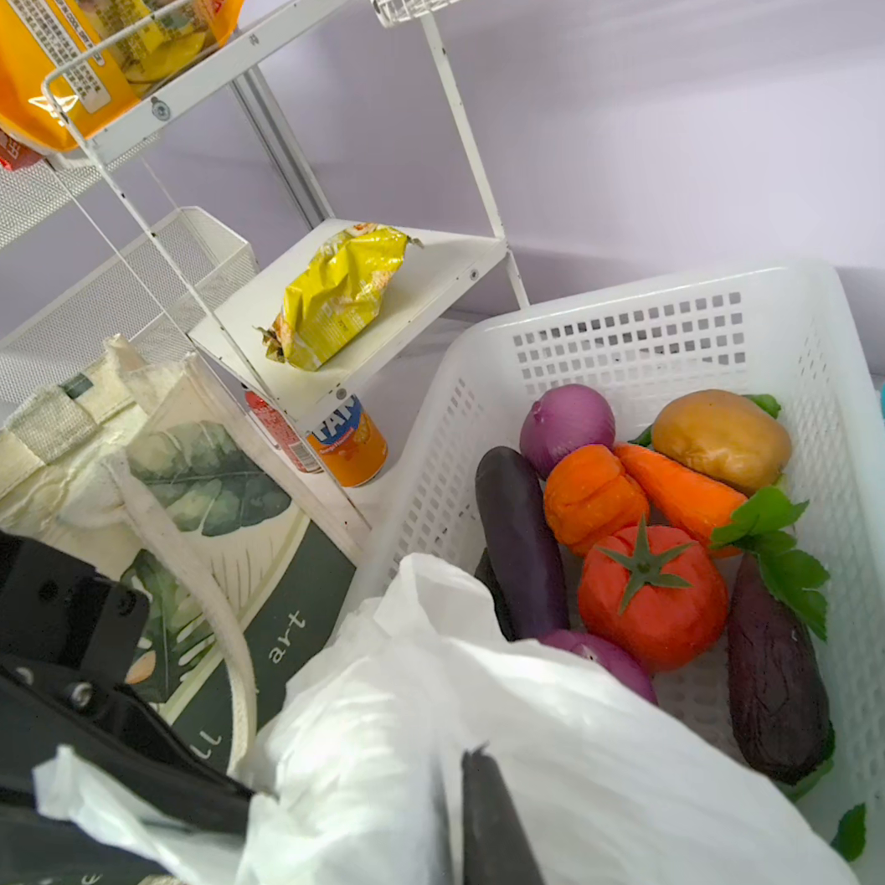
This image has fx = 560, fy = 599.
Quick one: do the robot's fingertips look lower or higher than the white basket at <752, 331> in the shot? lower
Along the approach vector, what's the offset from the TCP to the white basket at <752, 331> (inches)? 12.6 in
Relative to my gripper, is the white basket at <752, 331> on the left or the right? right
